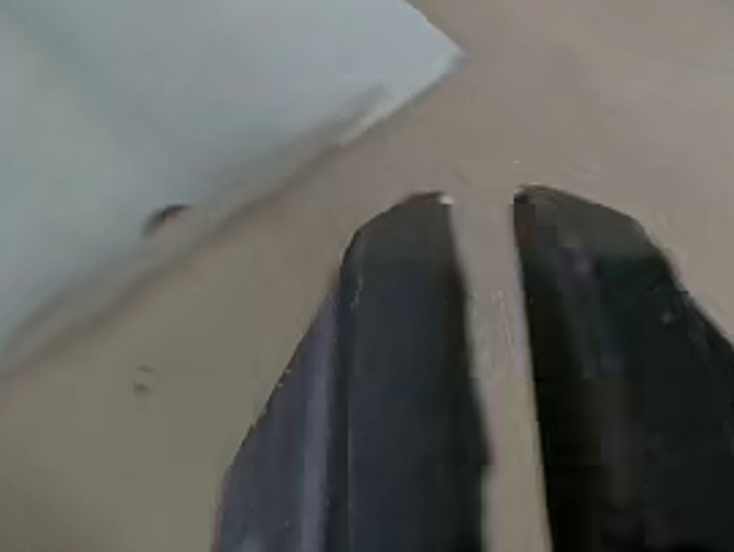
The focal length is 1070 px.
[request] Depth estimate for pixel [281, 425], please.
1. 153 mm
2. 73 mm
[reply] 2
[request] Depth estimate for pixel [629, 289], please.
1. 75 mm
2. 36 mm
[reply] 1
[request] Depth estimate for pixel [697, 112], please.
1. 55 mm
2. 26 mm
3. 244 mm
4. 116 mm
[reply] 3
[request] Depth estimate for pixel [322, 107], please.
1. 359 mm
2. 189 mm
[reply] 2
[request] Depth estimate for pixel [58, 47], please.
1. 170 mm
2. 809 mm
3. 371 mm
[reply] 1
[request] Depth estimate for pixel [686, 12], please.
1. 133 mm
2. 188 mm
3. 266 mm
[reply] 3
